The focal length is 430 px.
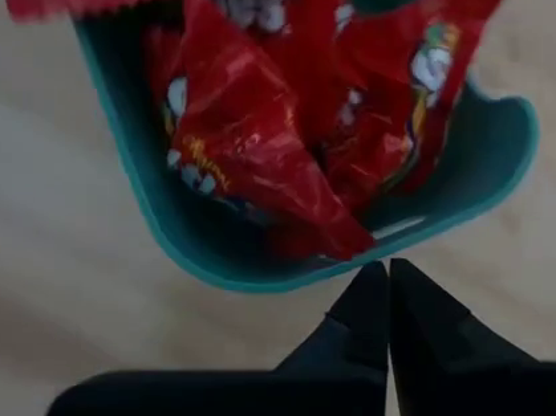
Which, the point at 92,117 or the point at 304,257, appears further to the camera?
the point at 92,117

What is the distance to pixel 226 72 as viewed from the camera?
9.7cm

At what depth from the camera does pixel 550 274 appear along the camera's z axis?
0.523 ft

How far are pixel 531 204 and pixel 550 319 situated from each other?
4.6cm

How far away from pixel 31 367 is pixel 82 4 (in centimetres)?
12.9

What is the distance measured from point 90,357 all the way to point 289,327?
7.0 centimetres

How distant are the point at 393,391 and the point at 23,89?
0.179 metres

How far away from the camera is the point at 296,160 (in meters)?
0.097

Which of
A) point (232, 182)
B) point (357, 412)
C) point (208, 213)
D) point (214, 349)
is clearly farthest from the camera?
point (214, 349)

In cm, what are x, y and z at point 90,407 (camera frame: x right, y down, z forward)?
(-1.6, 1.7, 3.9)

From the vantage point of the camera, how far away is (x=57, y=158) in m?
0.169

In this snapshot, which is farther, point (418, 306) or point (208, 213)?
point (208, 213)

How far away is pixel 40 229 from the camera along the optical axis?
16.6cm

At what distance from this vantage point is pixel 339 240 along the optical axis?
0.102m

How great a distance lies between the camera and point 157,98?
11.4 centimetres

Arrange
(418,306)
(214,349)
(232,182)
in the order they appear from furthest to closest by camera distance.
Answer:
(214,349)
(232,182)
(418,306)

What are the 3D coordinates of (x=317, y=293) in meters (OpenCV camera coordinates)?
(0.015, 0.032, 0.161)

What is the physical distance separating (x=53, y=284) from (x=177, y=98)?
9.7 centimetres

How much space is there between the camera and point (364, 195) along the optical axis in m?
0.106

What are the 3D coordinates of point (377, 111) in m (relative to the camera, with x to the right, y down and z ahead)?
(0.025, -0.024, 0.105)

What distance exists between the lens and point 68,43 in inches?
6.86

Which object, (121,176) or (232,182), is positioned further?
(121,176)

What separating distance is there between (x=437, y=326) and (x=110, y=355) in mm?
131
